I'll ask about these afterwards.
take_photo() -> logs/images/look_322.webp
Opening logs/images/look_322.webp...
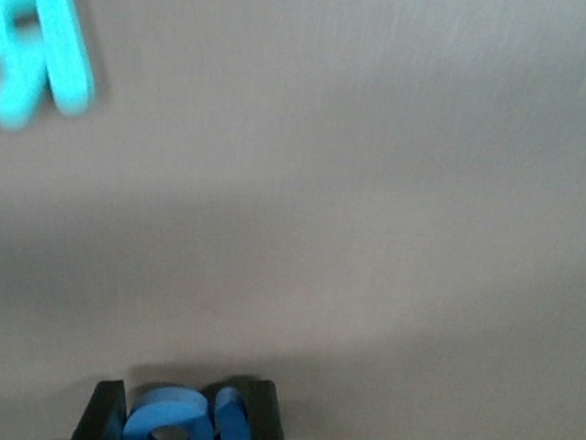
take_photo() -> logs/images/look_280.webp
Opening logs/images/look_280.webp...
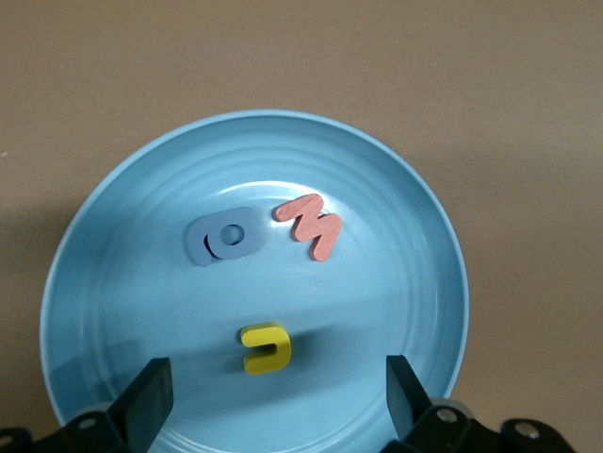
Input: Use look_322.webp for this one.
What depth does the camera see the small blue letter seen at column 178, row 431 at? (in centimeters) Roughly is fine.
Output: 16 cm
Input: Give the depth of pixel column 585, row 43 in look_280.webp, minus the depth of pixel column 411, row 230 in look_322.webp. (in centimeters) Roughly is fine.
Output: 6 cm
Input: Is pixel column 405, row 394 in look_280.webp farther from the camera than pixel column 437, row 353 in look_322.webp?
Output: no
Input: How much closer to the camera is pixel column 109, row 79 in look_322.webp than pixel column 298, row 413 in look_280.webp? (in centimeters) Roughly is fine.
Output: 4 cm
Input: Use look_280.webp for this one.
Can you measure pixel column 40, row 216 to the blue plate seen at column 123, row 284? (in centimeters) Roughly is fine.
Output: 5 cm
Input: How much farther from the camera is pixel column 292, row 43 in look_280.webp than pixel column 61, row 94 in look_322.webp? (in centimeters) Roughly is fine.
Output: 4 cm
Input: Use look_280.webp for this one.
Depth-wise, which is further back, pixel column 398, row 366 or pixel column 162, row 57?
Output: pixel column 162, row 57
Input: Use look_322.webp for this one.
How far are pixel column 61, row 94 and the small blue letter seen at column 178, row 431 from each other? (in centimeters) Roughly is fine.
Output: 9 cm
